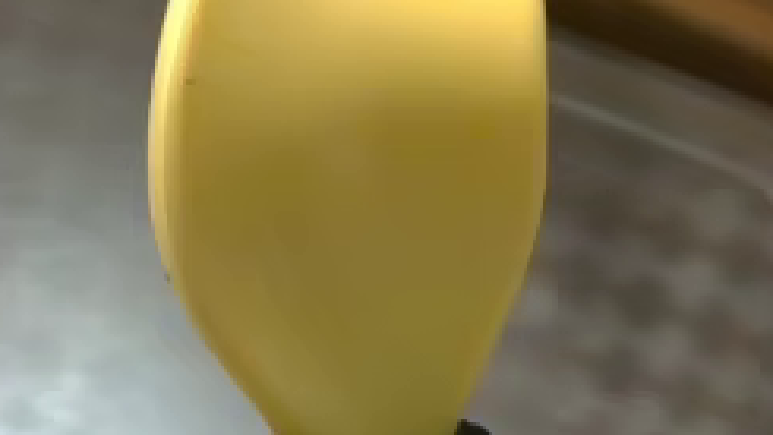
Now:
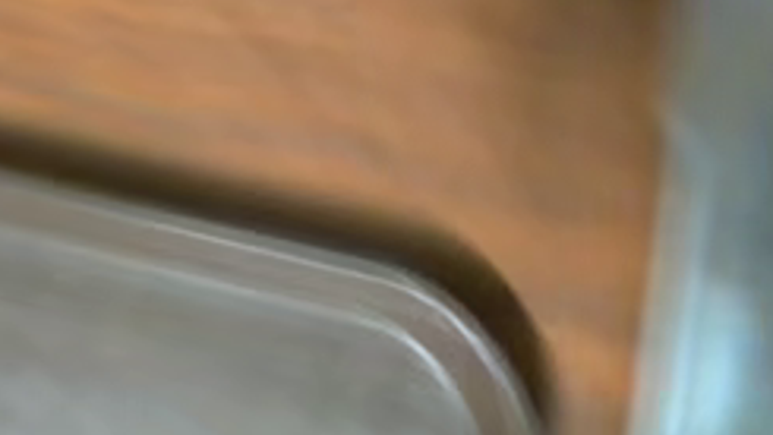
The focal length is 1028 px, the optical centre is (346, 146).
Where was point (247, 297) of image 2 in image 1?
[615, 132]
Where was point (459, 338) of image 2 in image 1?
out of view
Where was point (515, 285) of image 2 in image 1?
out of view
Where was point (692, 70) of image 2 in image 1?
out of view
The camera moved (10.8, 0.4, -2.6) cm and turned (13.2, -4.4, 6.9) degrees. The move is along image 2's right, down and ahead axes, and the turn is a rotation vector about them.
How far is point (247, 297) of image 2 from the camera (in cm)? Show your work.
In image 1: (615, 132)
Lens distortion: small
Without the rotation = (615, 132) rotated by (-13.2, 4.4, -6.9) degrees = (719, 335)
Parallax in x = 719 - 247 = 472 px
Pixels from centre = 719 - 346 = 373 px
Depth = (focal length × move right - pixels from centre × move ahead) / parallax = (1028 × 10.8 - 373 × (-2.6)) / 472 = (11102.4 - (-969.8)) / 472 = 12072.2 / 472 = 25.6 cm
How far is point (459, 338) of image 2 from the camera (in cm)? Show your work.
In image 1: out of view, so can't triangulate
Depth ≈ 24.4 cm
